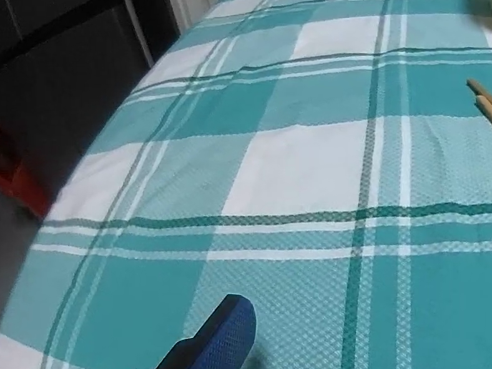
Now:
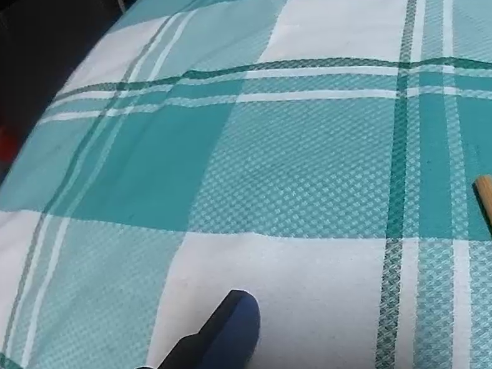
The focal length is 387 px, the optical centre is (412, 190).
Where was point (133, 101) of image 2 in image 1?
[204, 85]
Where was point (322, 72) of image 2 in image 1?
[329, 61]
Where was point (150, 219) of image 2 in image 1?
[233, 130]
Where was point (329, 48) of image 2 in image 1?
[333, 50]
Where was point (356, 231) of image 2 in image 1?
[352, 119]
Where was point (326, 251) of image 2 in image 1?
[337, 127]
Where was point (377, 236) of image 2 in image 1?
[363, 119]
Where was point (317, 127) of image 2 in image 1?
[329, 83]
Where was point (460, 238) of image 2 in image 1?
[405, 116]
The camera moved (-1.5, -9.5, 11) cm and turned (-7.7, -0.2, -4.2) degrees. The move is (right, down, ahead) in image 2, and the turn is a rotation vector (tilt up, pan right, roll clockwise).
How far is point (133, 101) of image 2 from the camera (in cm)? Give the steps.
Same point in image 1: (204, 85)
Lens distortion: too large to triangulate
Depth by eye: about 17.2 cm
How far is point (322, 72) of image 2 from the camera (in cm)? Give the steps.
Same point in image 1: (329, 61)
Lens distortion: too large to triangulate
Depth by eye: about 17.7 cm
